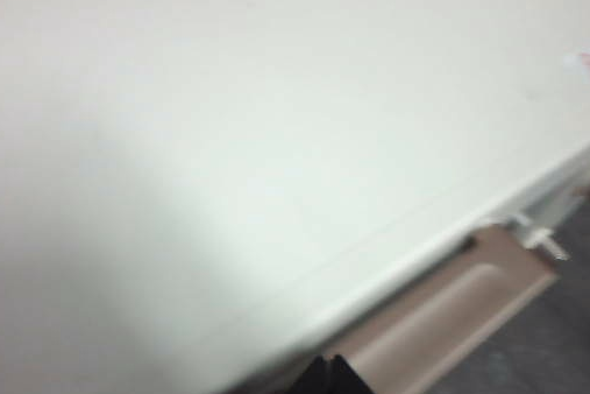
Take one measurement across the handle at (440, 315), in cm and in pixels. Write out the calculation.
Actual span ≈ 2.4 cm
Endpoints: (415, 286), (470, 351)
Span in the image = √((470 - 415)² + (351 - 286)²) = 85 px
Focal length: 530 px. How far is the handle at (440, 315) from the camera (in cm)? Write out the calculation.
Distance from the camera = focal length · actual span / span in the image = 530 · 2.4 / 85 = 15.0 cm
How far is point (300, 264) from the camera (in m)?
0.142
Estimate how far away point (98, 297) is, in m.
0.128
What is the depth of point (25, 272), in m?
0.128
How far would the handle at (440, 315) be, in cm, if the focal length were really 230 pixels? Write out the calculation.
Distance from the camera = focal length · actual span / span in the image = 230 · 2.4 / 85 = 6.5 cm
